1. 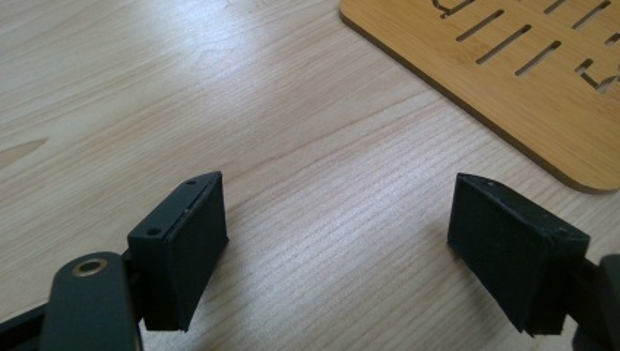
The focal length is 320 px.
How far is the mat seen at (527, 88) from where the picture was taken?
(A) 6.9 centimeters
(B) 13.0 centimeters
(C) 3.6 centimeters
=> (B) 13.0 centimeters
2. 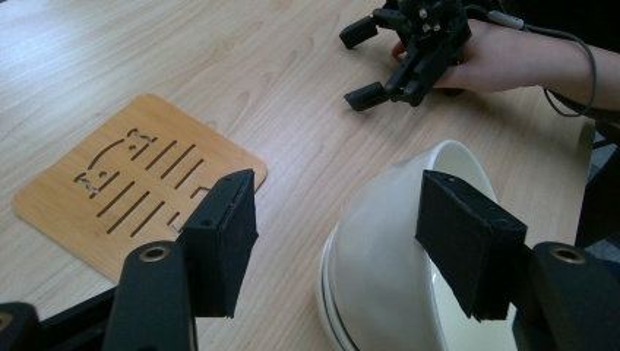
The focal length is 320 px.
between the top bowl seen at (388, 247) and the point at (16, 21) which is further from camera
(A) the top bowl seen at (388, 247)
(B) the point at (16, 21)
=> (B) the point at (16, 21)
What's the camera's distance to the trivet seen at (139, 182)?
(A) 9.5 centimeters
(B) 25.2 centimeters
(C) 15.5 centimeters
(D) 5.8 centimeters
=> (B) 25.2 centimeters
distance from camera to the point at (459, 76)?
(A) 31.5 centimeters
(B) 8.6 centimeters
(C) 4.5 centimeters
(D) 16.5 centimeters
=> (A) 31.5 centimeters
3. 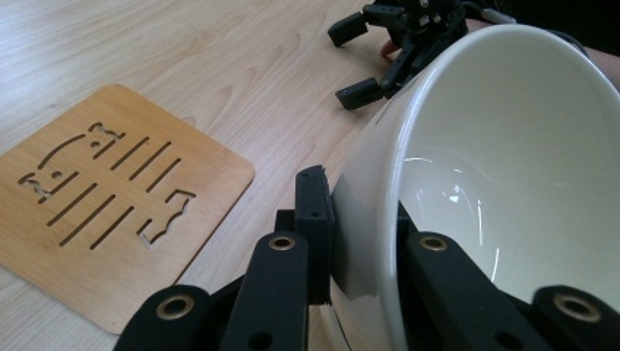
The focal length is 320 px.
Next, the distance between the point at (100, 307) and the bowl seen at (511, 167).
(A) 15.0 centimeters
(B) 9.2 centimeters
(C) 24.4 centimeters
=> (C) 24.4 centimeters
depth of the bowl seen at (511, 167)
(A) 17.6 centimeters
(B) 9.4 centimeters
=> (A) 17.6 centimeters
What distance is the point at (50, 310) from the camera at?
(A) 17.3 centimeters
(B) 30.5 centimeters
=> (A) 17.3 centimeters
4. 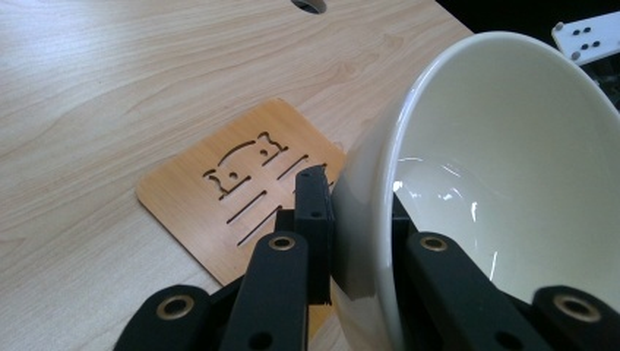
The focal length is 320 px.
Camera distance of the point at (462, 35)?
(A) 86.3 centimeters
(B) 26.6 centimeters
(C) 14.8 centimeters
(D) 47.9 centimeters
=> (D) 47.9 centimeters
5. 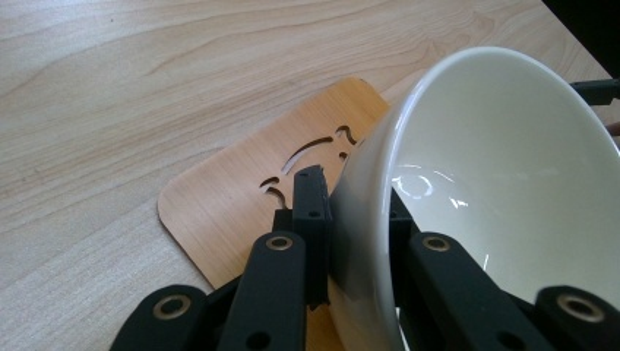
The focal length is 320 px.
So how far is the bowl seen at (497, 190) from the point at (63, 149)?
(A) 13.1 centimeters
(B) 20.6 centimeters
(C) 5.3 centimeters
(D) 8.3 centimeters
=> (B) 20.6 centimeters
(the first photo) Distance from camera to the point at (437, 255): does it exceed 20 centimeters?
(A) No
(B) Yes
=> (A) No
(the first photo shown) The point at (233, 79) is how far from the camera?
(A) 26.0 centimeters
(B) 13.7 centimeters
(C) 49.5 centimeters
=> (B) 13.7 centimeters
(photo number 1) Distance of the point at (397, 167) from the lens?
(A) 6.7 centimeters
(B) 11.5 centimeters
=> (B) 11.5 centimeters
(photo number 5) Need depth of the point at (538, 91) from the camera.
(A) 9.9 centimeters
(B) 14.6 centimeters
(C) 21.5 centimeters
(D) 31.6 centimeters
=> (B) 14.6 centimeters
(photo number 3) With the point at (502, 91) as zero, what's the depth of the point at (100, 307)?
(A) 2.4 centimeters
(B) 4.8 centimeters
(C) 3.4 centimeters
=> (A) 2.4 centimeters
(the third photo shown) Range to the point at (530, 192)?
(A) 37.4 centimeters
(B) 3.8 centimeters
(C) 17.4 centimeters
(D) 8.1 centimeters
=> (C) 17.4 centimeters
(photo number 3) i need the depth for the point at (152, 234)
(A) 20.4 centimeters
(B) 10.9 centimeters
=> (A) 20.4 centimeters
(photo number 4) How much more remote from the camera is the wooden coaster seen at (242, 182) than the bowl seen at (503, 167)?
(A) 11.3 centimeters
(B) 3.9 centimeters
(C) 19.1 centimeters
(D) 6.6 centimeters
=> (B) 3.9 centimeters
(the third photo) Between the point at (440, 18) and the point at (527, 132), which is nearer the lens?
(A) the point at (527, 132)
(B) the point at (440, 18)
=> (A) the point at (527, 132)
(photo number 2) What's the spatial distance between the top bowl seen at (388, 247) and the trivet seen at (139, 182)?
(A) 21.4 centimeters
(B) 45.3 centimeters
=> (A) 21.4 centimeters
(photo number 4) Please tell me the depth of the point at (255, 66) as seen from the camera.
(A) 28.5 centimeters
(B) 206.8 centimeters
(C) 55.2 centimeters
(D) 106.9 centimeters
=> (A) 28.5 centimeters
